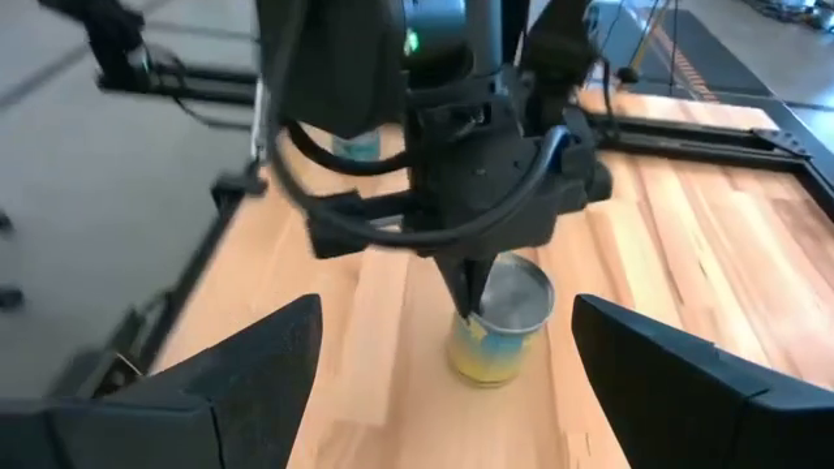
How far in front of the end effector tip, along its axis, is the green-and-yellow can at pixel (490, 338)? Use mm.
162 millimeters
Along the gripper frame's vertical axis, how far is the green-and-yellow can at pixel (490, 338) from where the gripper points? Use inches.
4.6 inches down
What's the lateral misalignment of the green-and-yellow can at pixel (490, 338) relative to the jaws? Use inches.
1.7 inches to the right
